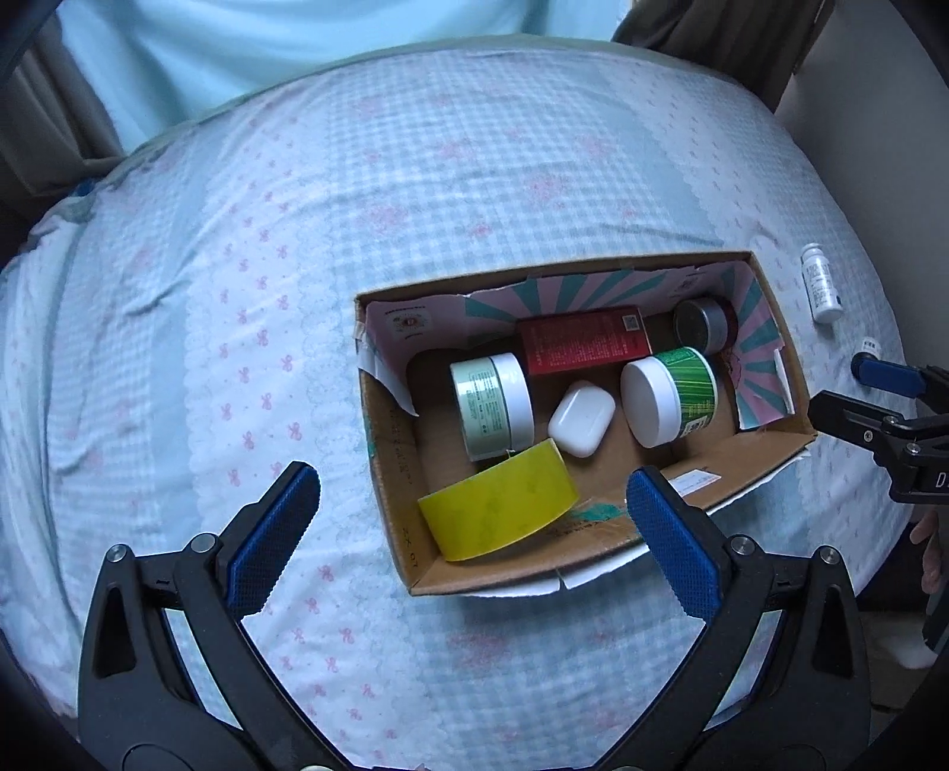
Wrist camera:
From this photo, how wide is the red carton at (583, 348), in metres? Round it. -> 0.04 metres
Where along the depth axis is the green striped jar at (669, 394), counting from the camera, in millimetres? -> 222 millimetres
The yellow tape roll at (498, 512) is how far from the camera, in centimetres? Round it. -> 17 centimetres
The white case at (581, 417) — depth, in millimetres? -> 263 millimetres
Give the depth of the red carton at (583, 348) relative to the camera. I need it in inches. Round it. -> 10 inches
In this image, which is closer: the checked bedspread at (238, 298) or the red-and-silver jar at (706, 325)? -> the red-and-silver jar
